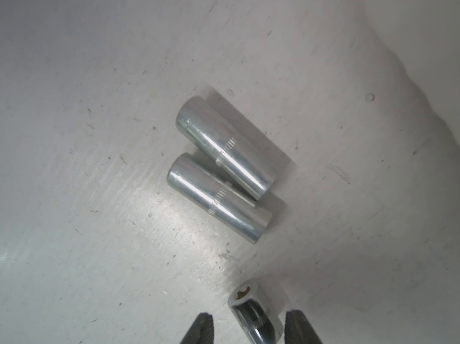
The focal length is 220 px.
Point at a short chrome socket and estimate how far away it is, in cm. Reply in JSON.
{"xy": [257, 320], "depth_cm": 10.4}
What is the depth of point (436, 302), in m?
0.105
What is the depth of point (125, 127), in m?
0.106
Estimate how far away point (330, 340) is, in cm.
11.4
